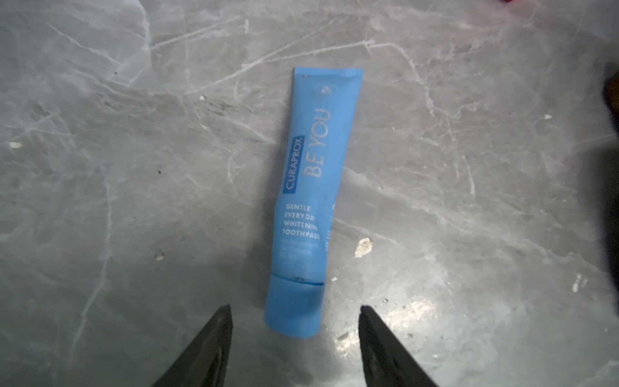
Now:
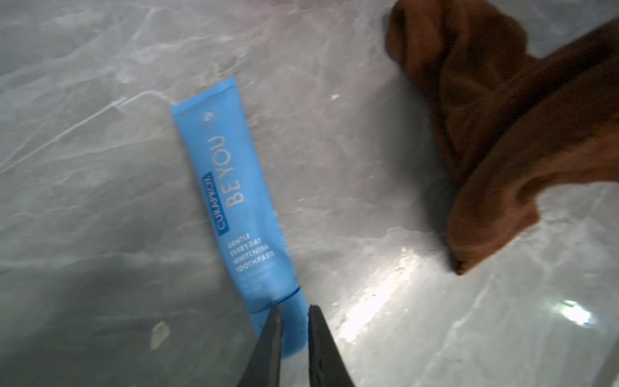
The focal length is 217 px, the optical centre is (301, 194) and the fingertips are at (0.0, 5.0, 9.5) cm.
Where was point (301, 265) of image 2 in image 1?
[487, 247]
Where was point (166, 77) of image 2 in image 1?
[409, 38]
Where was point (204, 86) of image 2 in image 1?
[439, 60]
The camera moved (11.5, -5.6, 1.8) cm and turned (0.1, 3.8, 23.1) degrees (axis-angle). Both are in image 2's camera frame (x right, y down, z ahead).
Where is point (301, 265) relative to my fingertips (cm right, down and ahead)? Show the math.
Match in image 1: (487, 247)
Lens distortion: small
With the camera's turn undone = (487, 247) rotated by (-0.1, -3.8, -23.1) degrees = (469, 174)
Parallax in x = 469 - 301 = 168 px
Pixels from centre = 469 - 301 = 168 px
Depth = (focal length * move right - pixels from centre * move ahead) / parallax = (217 * 11.5 - 168 * 1.8) / 168 = (2495.5 - 302.4) / 168 = 2193.1 / 168 = 13.1 cm
Right of the camera ~ 0.0 cm
Down from the camera ~ 4.0 cm
From the fingertips = (right, down, depth) - fingertips = (0.0, 4.0, 13.1) - (0.0, 5.0, 9.5) = (0.0, -1.0, 3.6) cm
Between the fingers? no
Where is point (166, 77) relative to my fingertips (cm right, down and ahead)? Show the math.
Match in image 1: (409, 38)
Lens distortion: small
With the camera's turn undone = (409, 38) rotated by (-0.1, -3.8, -23.1) degrees = (325, 15)
Parallax in x = 325 - 166 = 159 px
Pixels from centre = 325 - 301 = 24 px
Depth = (focal length * move right - pixels from centre * move ahead) / parallax = (217 * 11.5 - 24 * 1.8) / 159 = (2495.5 - 43.2) / 159 = 2452.3 / 159 = 15.4 cm
Right of the camera ~ -9.5 cm
Down from the camera ~ -7.7 cm
From the fingertips = (right, down, depth) - fingertips = (-9.5, -7.7, 15.4) - (0.0, 5.0, 9.5) = (-9.5, -12.7, 5.9) cm
Between the fingers? no
